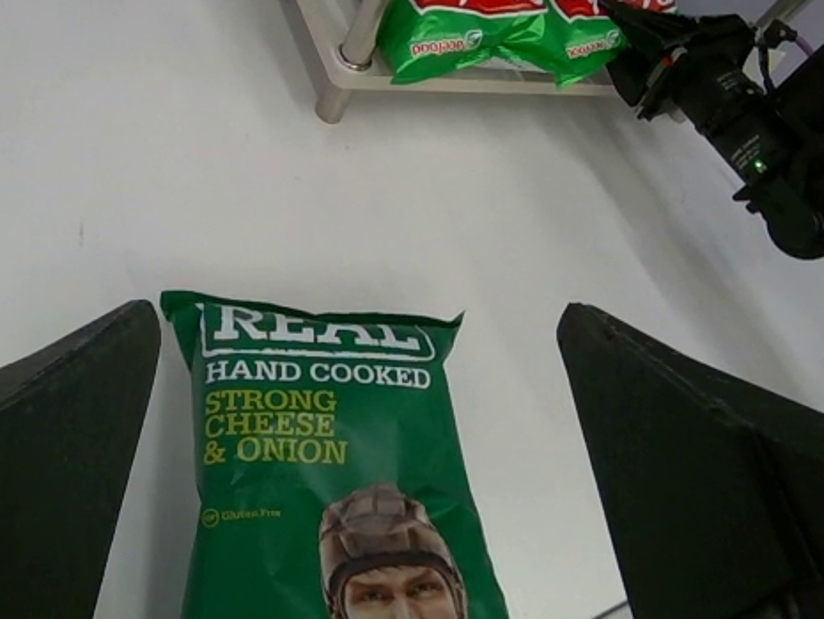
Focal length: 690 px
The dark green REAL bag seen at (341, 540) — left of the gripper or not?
Yes.
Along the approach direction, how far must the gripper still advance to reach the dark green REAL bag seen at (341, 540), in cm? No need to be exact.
About 2 centimetres.
